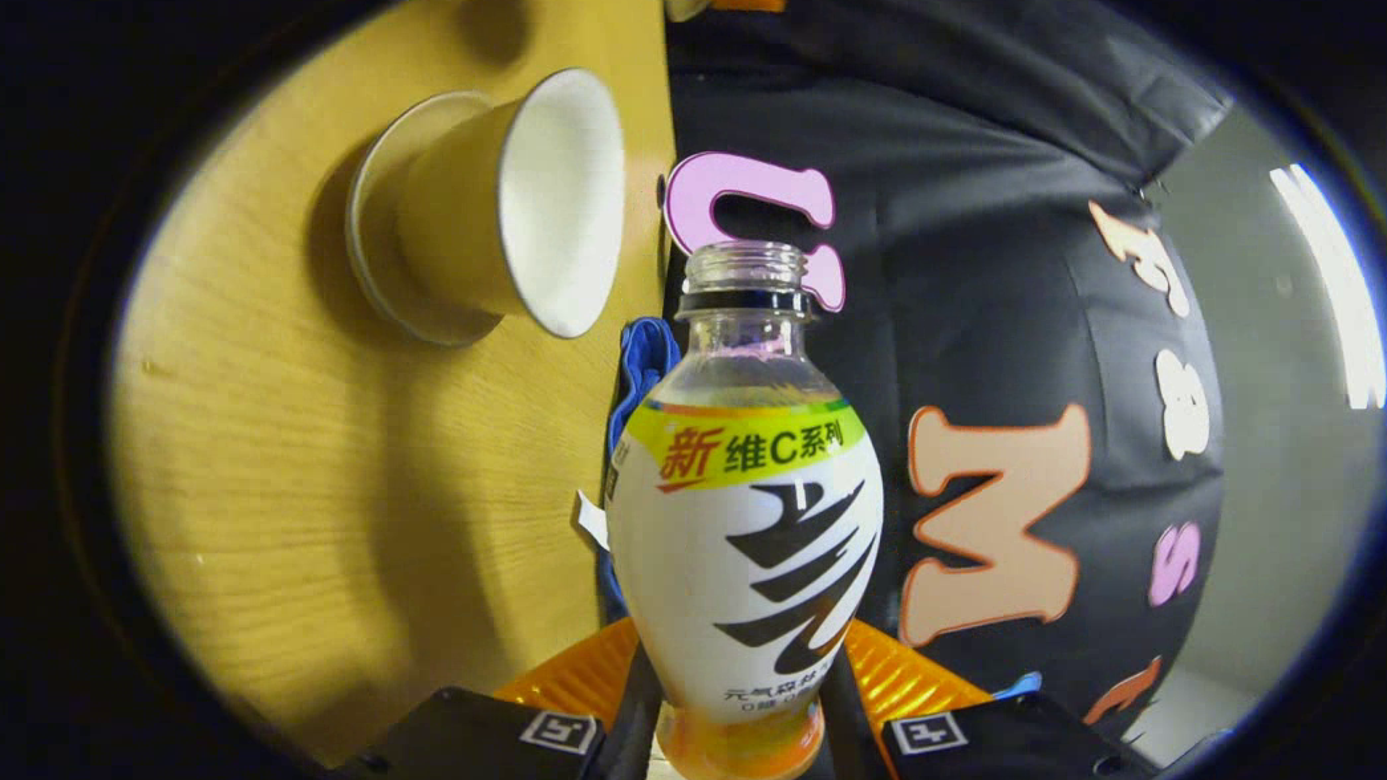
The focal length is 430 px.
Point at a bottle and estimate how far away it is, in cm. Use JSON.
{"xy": [745, 486], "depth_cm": 7.3}
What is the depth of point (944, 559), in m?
0.55
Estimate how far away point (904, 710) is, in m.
0.08
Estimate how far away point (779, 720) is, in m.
0.09
